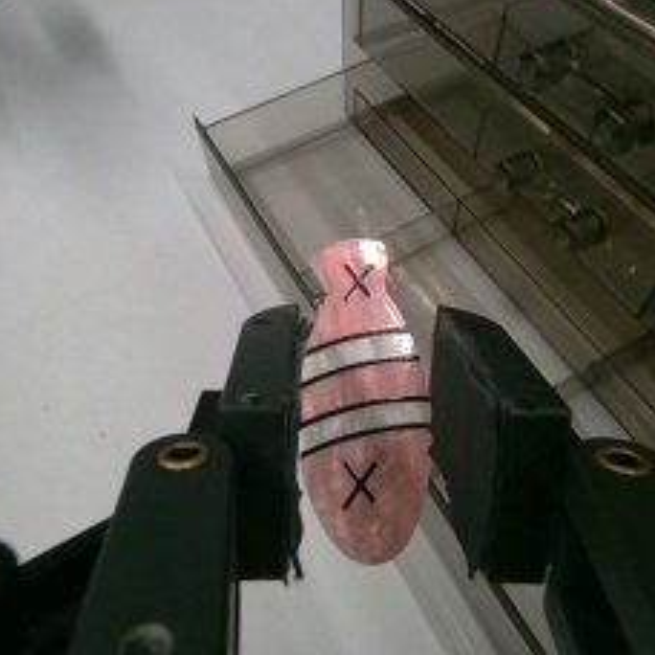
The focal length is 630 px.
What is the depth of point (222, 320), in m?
0.219
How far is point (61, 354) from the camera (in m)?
0.216
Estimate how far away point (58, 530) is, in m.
0.181
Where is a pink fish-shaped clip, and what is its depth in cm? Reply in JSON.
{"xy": [366, 403], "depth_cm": 9.1}
